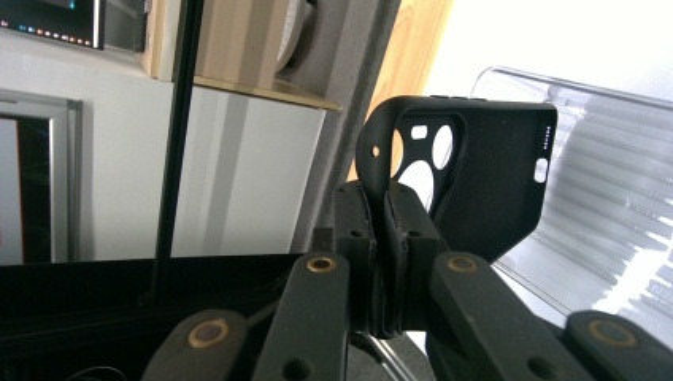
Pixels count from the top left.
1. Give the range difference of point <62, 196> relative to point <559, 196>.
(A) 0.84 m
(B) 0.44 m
A
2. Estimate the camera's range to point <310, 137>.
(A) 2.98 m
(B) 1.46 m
B
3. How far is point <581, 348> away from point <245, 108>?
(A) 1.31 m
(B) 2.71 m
A
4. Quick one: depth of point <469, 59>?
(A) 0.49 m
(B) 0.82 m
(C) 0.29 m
C
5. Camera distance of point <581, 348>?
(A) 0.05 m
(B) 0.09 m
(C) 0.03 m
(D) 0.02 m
A
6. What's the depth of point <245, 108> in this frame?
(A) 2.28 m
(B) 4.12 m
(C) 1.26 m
C
